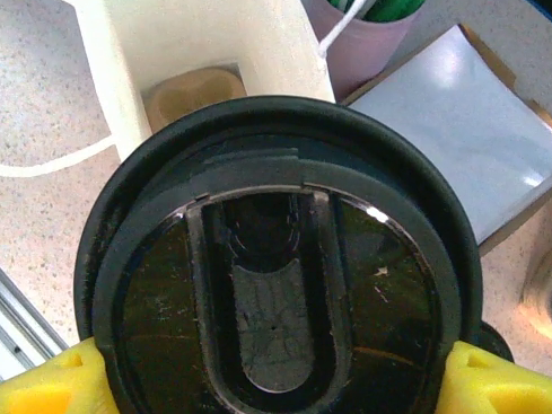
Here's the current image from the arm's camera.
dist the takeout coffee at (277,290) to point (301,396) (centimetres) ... 2.1
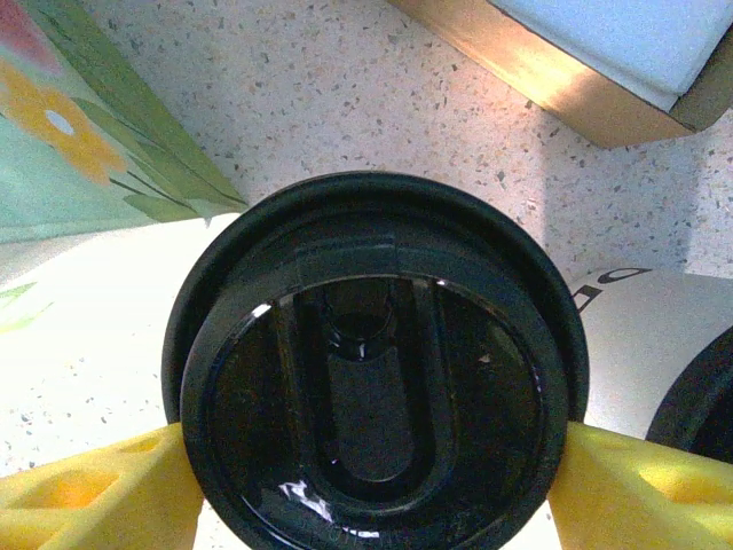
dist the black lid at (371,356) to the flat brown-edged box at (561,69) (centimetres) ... 11.8
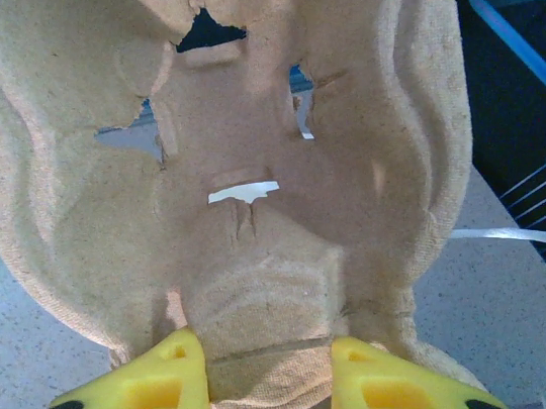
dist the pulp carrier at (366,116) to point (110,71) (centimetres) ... 6.7
